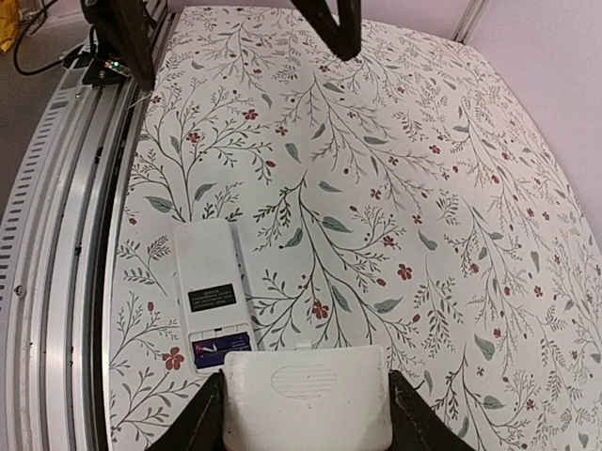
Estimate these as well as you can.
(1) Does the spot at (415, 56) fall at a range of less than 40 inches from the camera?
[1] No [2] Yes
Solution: [2]
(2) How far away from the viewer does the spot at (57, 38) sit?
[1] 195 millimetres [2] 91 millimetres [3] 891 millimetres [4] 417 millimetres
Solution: [4]
